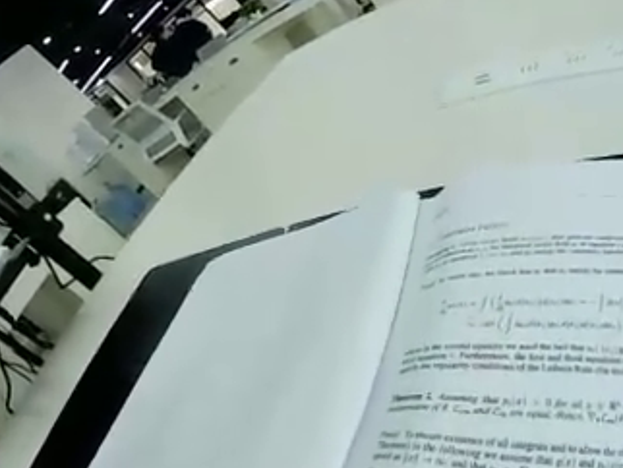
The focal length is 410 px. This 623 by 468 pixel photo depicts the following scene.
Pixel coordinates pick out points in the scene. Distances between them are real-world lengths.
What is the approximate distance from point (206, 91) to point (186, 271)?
2.528m

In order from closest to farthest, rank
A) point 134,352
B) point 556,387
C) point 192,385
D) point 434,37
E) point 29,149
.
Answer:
1. point 556,387
2. point 192,385
3. point 134,352
4. point 434,37
5. point 29,149

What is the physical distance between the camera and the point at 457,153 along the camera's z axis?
0.243 meters

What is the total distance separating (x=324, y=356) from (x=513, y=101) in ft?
0.721

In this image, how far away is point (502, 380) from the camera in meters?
0.117

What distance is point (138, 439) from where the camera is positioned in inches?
7.73

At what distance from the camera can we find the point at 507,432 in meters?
0.102

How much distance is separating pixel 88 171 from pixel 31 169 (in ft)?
2.272

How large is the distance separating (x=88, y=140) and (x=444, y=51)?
385.4 centimetres

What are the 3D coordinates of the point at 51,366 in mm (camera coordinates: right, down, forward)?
(-295, 144, 379)

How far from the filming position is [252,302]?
0.240m

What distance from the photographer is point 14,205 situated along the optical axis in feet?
1.499

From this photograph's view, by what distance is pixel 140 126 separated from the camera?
302.3 cm

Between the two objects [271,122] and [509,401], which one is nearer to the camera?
[509,401]

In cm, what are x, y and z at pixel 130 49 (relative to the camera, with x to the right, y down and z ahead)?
(-220.6, -264.2, 477.7)

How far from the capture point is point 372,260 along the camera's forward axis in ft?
0.665

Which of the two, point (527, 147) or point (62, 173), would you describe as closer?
point (527, 147)

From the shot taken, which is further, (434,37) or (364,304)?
(434,37)

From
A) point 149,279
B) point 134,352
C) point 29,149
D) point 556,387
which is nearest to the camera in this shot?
point 556,387

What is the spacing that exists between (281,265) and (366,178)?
0.086m

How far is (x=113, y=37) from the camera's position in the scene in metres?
4.637

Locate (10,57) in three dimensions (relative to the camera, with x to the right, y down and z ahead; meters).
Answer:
(-3.191, -2.332, 3.502)

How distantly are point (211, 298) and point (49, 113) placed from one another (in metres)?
4.513
